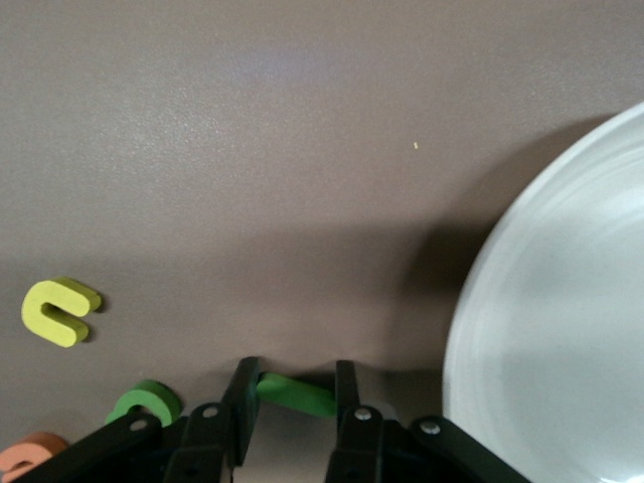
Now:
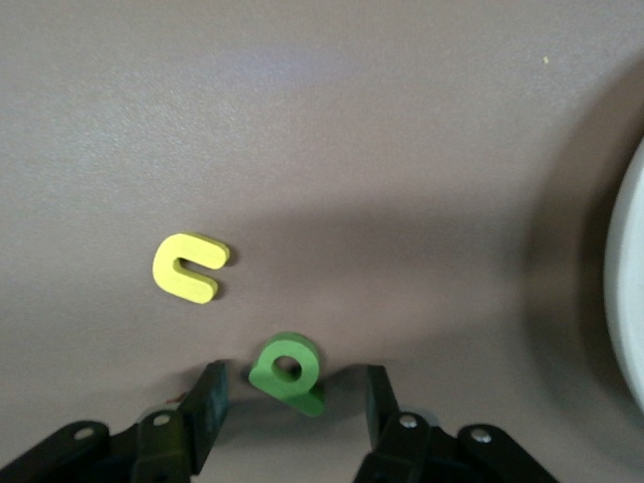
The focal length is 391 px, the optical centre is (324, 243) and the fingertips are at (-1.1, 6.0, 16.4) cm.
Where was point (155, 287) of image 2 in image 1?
[23, 328]
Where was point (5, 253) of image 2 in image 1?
out of view
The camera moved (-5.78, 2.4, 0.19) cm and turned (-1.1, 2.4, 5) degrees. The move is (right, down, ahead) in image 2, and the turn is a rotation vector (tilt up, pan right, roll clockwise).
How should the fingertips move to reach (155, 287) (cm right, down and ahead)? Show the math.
Same point in image 1: (23, 328)
Lens distortion: small
Without the rotation = (23, 328) rotated by (1.1, -2.4, -5) degrees = (6, 350)
Disparity in x = 6 - 155 = -149 px
Pixels from centre = 6 - 324 = -318 px
Depth = (focal length * move right - pixels from centre * move ahead) / disparity = (391 * (-5.78) - (-318) * 0.19) / (-149) = (-2259.98 - (-60.42)) / (-149) = -2199.56 / (-149) = 14.8 cm
Right of the camera = (x - centre x) * depth / focal length = (155 - 324) * 14.8 / 391 = -6.4 cm
Down from the camera = (y - centre y) * depth / focal length = (287 - 243) * 14.8 / 391 = 1.7 cm
From the fingertips = (right, down, depth) - fingertips = (-6.4, 1.7, 14.8) - (-1.1, 6.0, 16.4) = (-5.3, -4.3, -1.6) cm
Between the fingers? no
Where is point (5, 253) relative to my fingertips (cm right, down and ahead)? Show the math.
Same point in image 1: out of view, so can't triangulate
Estimated depth ≈ 14.8 cm
Right of the camera ≈ -12.3 cm
Down from the camera ≈ 0.4 cm
From the fingertips = (right, down, depth) - fingertips = (-12.3, 0.4, 14.8) - (-1.1, 6.0, 16.4) = (-11.2, -5.6, -1.6) cm
Between the fingers? no
